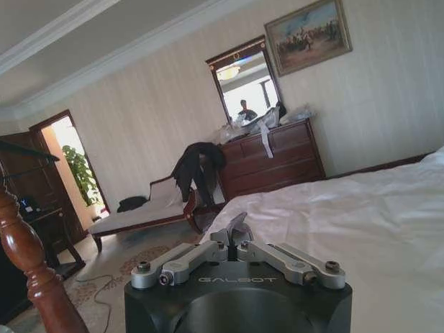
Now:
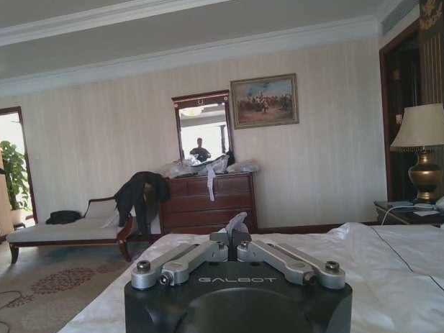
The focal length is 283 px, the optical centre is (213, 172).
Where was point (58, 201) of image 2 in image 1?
[123, 190]
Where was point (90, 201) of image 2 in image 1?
[151, 183]
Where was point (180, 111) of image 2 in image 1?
[218, 73]
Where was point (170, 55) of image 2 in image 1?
[193, 15]
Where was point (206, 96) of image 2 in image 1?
[241, 48]
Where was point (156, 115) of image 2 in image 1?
[194, 83]
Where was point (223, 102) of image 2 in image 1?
[261, 50]
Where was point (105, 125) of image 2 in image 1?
[147, 107]
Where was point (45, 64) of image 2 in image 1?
[78, 61]
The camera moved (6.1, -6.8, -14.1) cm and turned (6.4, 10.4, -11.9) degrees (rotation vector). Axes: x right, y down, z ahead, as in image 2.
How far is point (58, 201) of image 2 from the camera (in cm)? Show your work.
Match in image 1: (123, 190)
Lens distortion: small
Corrected for the turn = (123, 190) rotated by (-6.4, -10.4, 11.9) degrees = (56, 198)
Disparity in y = 198 − 201 = -3 px, too small to triangulate
Depth by eye ≈ 421.3 cm
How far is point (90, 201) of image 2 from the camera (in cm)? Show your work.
Match in image 1: (151, 183)
Lens distortion: small
Corrected for the turn = (151, 183) rotated by (-6.4, -10.4, 11.9) degrees = (89, 197)
Disparity in y = 197 − 201 = -4 px, too small to triangulate
Depth by eye ≈ 407.8 cm
